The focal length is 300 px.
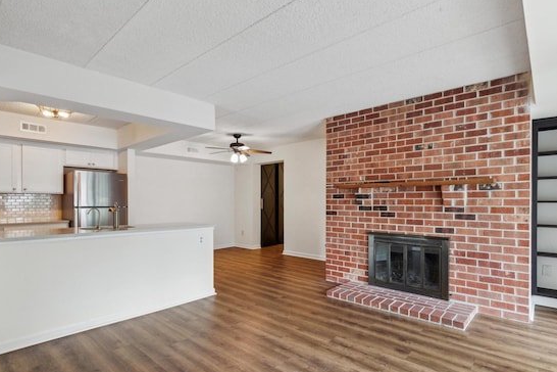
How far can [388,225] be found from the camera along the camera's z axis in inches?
152

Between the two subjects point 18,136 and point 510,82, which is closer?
point 510,82

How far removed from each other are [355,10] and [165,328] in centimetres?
311

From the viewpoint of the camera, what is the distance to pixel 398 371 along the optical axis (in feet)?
6.87

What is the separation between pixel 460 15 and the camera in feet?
6.65

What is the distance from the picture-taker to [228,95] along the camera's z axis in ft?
11.6

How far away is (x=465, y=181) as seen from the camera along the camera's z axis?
122 inches

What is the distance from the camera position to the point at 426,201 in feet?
11.6

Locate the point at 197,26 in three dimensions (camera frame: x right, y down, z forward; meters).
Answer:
(-0.57, -1.12, 2.14)

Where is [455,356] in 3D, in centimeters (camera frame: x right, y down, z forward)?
(139, 134, 230)

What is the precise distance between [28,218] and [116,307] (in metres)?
2.99

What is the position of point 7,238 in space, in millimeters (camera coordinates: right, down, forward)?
(-2290, 447, 2509)

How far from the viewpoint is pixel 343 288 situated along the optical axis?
12.5 feet

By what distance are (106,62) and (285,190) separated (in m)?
4.56

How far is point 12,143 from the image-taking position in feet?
14.7

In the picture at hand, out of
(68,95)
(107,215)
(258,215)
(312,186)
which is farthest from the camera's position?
(258,215)

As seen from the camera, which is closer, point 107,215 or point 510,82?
point 510,82

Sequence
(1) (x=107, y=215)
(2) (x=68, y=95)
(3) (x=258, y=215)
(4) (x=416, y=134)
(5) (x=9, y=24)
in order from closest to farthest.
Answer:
(5) (x=9, y=24) < (2) (x=68, y=95) < (4) (x=416, y=134) < (1) (x=107, y=215) < (3) (x=258, y=215)

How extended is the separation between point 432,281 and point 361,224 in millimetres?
1092

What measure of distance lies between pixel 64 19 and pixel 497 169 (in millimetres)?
3964

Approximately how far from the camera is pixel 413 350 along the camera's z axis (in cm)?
240

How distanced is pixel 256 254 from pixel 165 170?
273cm

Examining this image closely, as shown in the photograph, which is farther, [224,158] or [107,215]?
[224,158]
